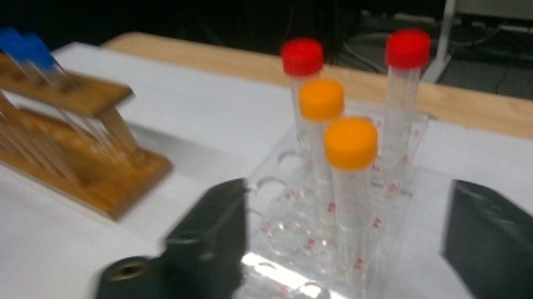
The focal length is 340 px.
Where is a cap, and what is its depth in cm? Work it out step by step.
Location: (351, 133)
Edge pixels: (324, 143), (376, 143)
Apparent span = 376 − 324 = 52 px
Physical span ≈ 1.9 cm
Depth = focal length × physical span ÷ apparent span = 340 × 1.9 ÷ 52 = 12.4 cm
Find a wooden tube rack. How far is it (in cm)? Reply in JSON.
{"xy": [77, 153], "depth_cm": 31.1}
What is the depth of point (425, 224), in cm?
24.3
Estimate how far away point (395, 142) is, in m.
0.198
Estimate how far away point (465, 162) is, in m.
0.281
